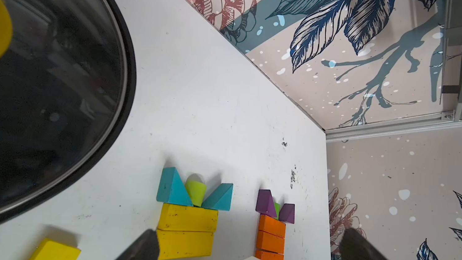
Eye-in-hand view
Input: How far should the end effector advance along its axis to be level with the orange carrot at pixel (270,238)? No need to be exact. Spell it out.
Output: Nine inches
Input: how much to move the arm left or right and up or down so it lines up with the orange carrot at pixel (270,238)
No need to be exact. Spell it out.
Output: Right two inches; down twelve inches
